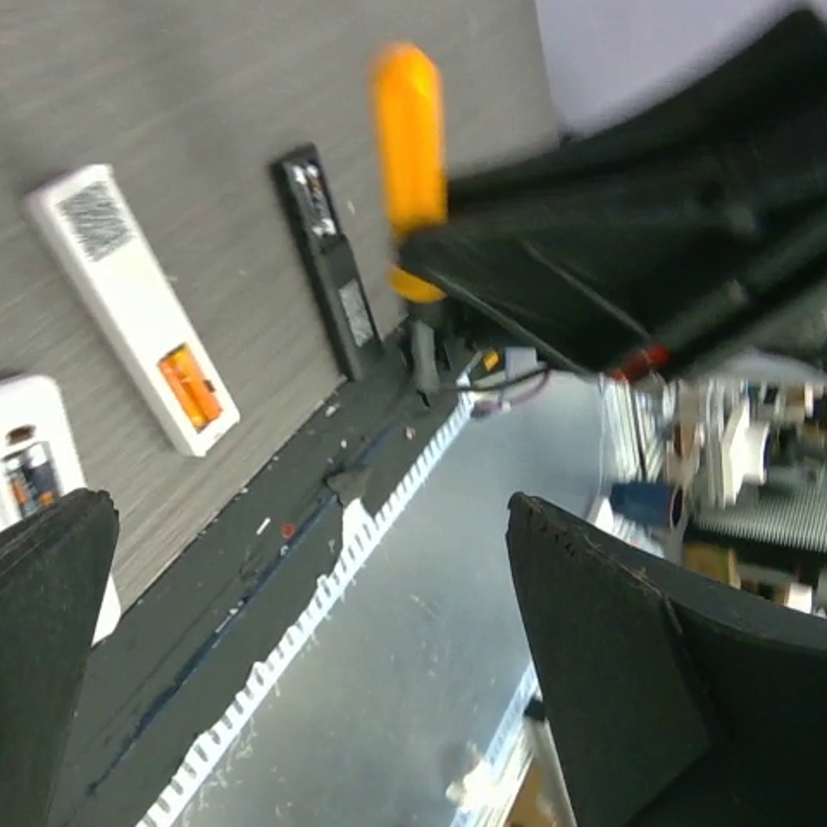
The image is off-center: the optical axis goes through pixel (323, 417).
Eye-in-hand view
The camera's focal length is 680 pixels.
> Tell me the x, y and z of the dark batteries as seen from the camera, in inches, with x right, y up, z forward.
(-4.9, -1.0, 11.3)
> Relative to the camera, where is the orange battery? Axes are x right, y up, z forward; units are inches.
(-2.7, 0.7, 13.7)
